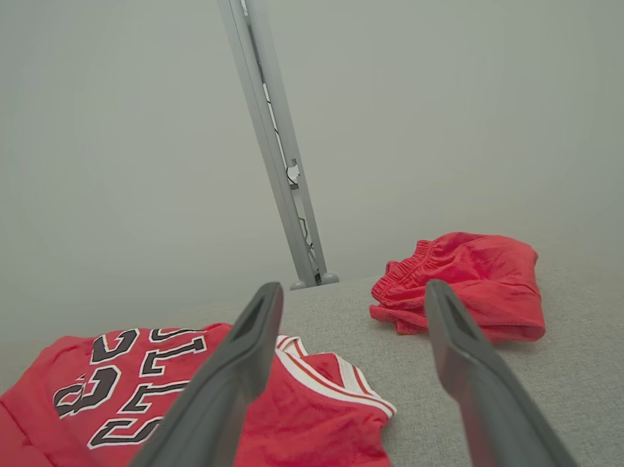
| pixel (319, 73) depth from viewpoint | 0.659 m |
| pixel (50, 224) range from camera | 0.800 m |
| real distance pixel (606, 101) to pixel (50, 224) | 1.155 m |
| front-most of pixel (606, 101), pixel (52, 444) | pixel (52, 444) |
| estimated depth of pixel (562, 36) | 0.586 m |
| spatial distance pixel (267, 16) to pixel (61, 38) | 0.371 m |
| pixel (267, 16) range from camera | 0.633 m |
| pixel (61, 38) depth value | 0.663 m |
